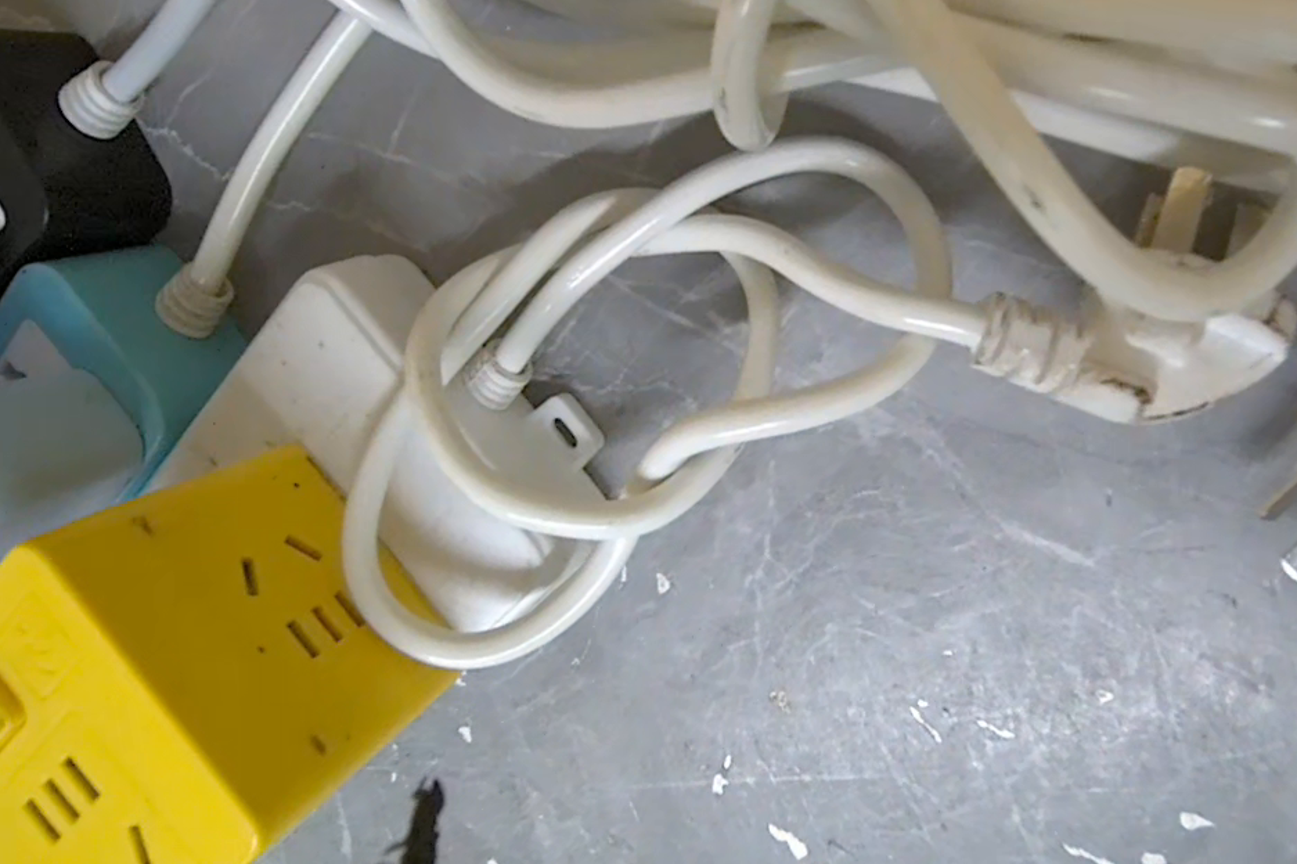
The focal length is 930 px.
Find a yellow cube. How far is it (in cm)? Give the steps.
Location: (158, 687)
Edges: (24, 545), (282, 834)
Apparent span = √((282 − 24)² + (834 − 545)²) = 387 px
Physical span ≈ 5.7 cm
Depth = focal length × physical span ÷ apparent span = 930 × 5.7 ÷ 387 = 13.7 cm
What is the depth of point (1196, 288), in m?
0.130
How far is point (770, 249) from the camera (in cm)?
17.3
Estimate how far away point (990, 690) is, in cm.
20.0
